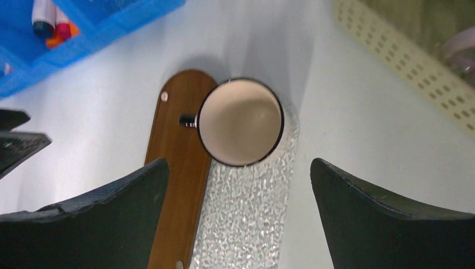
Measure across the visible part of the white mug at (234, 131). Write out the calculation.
True size ≈ 8.5 cm
Edges: (209, 153), (276, 97)
Size in pixels = √((276 − 209)² + (153 − 97)²) = 87 px
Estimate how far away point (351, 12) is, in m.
0.251
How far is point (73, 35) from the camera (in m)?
0.419
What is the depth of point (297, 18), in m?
0.323
